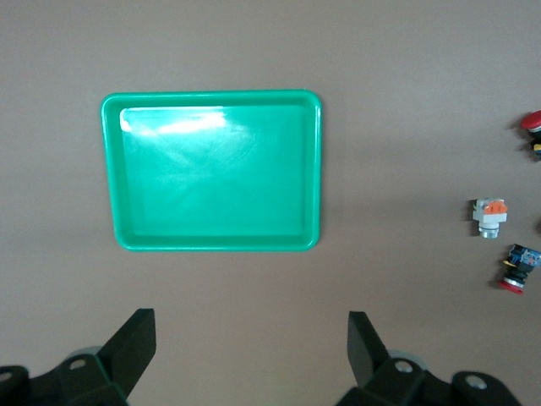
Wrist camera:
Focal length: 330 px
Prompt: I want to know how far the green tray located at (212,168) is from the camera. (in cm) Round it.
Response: About 54 centimetres.

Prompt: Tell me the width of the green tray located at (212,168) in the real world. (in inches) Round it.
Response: Around 13 inches, I'd say.

